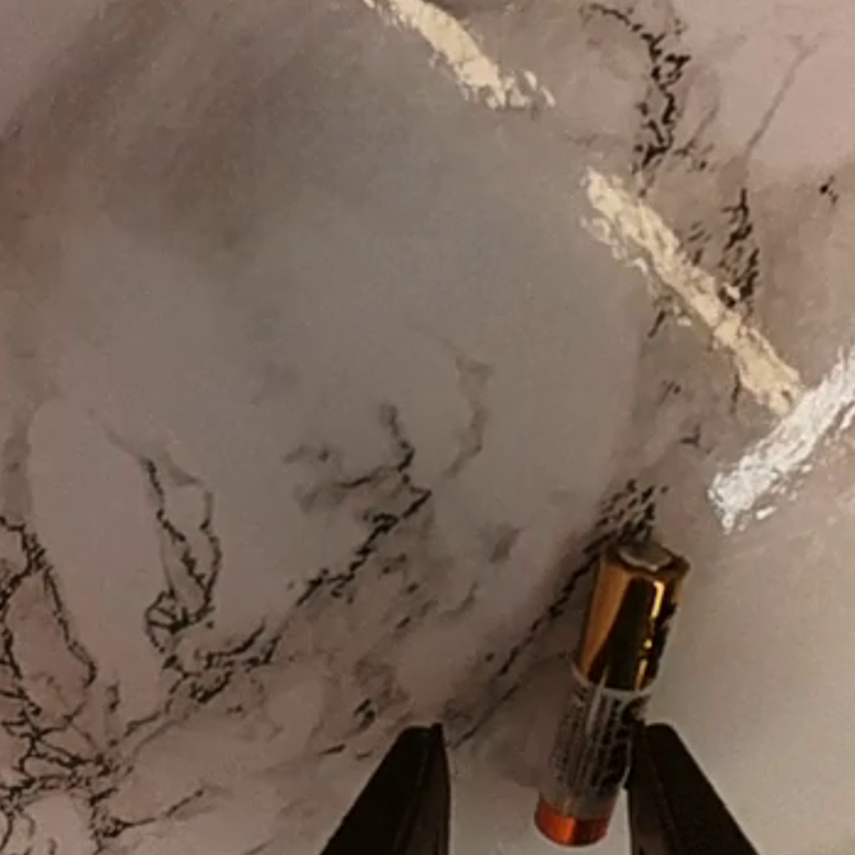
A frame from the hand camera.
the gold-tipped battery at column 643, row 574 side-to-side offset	Right 1 cm
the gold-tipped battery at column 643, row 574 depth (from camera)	9 cm
